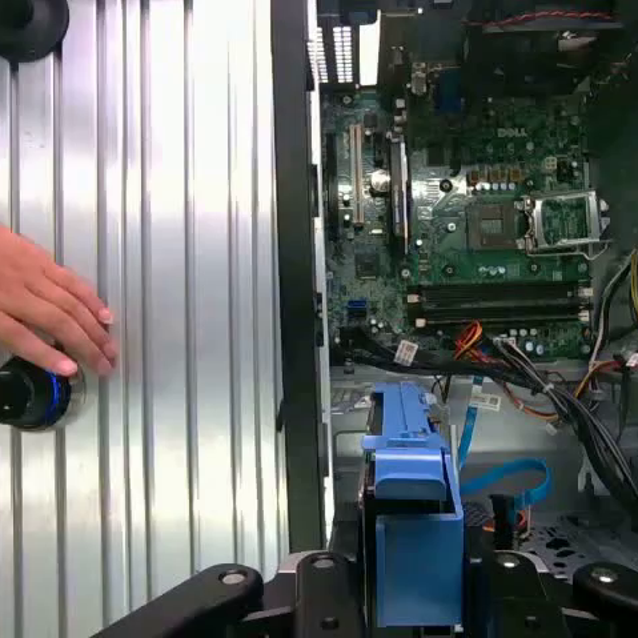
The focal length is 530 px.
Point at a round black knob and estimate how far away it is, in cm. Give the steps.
Pixel: (25, 393)
Edge pixels: (12, 427), (37, 366)
Span in pixels = √((37 - 12)² + (427 - 366)²) = 66 px
True span ≈ 5.2 cm
Distance = focal length · true span / span in pixels = 530 · 5.2 / 66 = 41.8 cm
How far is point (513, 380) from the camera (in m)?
0.409
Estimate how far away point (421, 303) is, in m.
0.455
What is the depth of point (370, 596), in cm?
13.1
